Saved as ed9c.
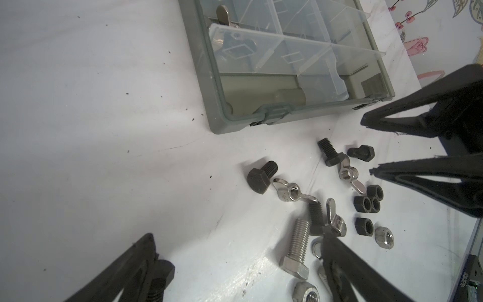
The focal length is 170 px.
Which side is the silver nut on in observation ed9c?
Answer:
right
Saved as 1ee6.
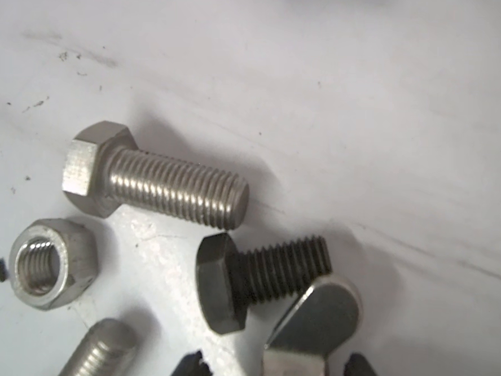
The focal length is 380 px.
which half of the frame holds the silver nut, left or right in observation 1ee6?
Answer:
left
